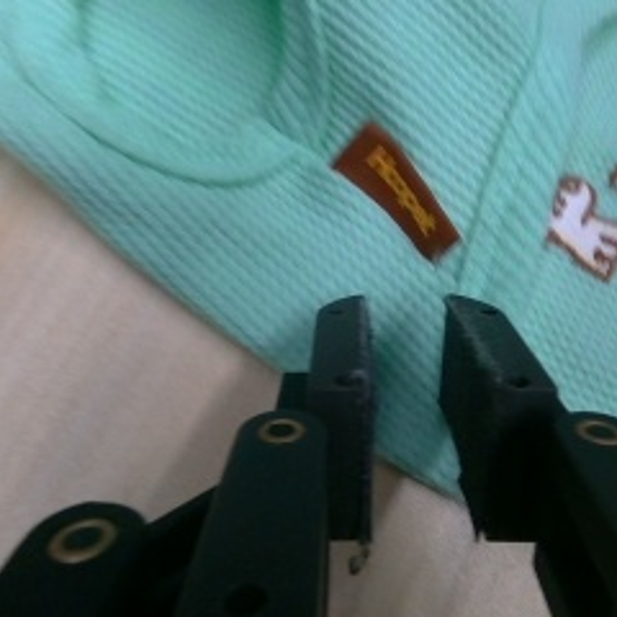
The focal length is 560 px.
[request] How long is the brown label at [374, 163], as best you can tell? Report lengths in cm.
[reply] 2.5
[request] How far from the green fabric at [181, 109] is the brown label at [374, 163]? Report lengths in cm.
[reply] 3.7
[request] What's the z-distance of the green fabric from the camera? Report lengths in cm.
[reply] 10.3
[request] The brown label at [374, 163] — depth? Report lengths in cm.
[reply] 10.0
